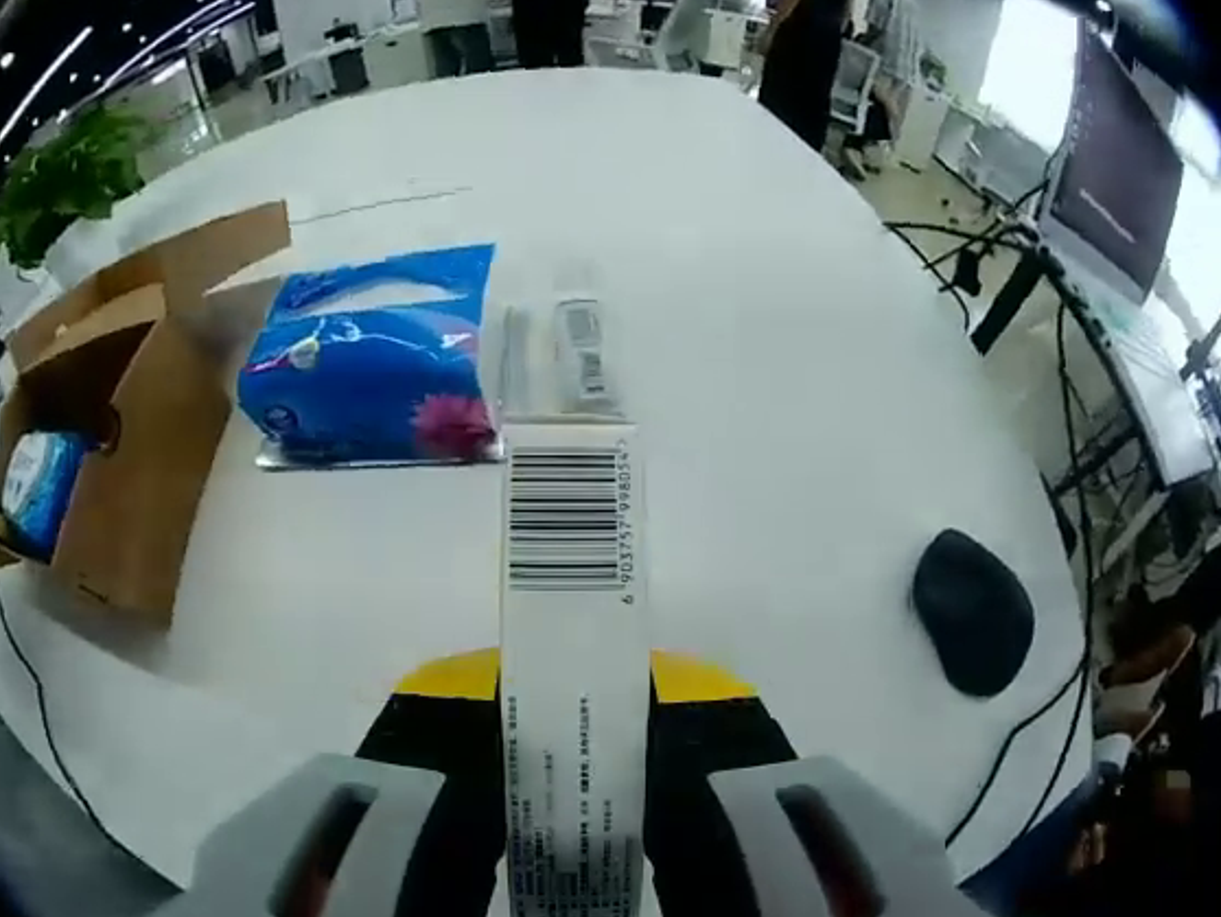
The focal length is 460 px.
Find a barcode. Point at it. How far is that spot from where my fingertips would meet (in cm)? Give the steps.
Where the fingertips would meet: pixel (599, 636), depth ≈ 12.8 cm
Barcode: pixel (561, 537), depth ≈ 8.1 cm
Ahead = object depth - fingertip depth = 8.1 - 12.8 = -4.7 cm
Right of the fingertips ≈ -1.1 cm
Down from the fingertips ≈ -4.0 cm
Total distance = sqrt(ahead^2 + right^2 + down^2) = sqrt((-4.7)^2 + (-1.1)^2 + (-4.0)^2) = 6.3 cm
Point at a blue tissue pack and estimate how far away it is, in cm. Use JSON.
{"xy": [373, 384], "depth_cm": 19.5}
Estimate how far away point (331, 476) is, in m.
0.23
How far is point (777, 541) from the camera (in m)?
0.20
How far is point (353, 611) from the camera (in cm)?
18.8
